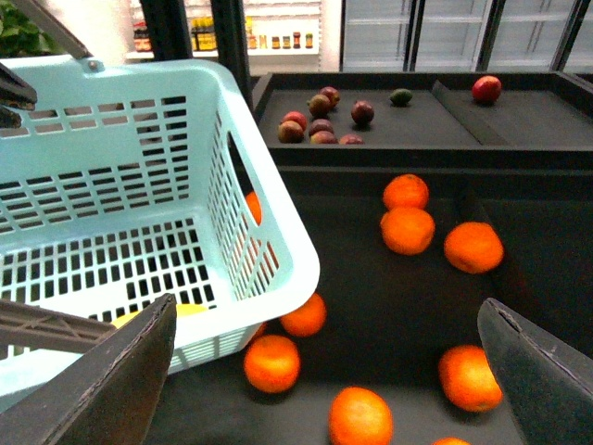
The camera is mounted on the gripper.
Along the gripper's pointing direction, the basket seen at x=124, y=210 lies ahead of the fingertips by 13 inches.
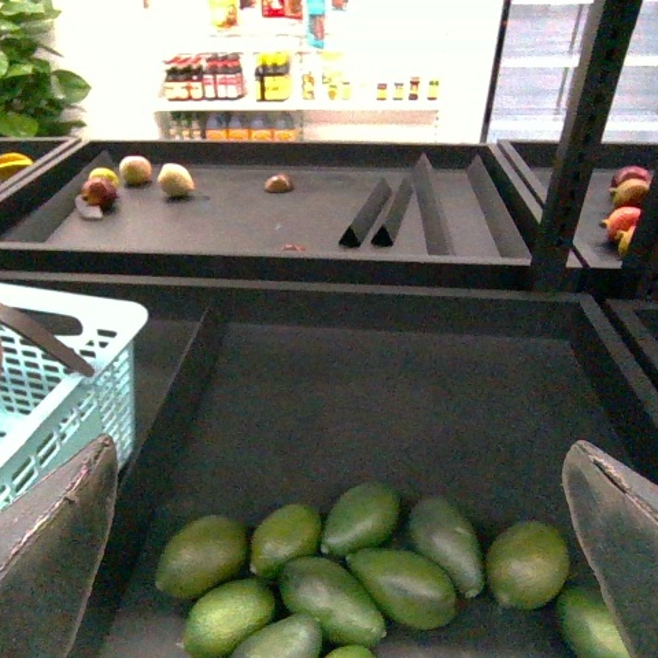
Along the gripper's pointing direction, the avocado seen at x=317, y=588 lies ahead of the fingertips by 9 inches.
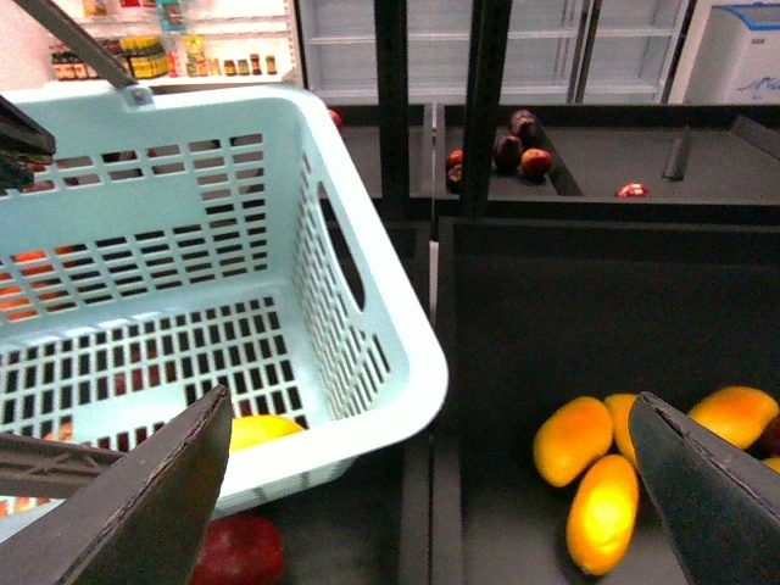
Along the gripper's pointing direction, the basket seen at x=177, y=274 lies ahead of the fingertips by 13 inches.
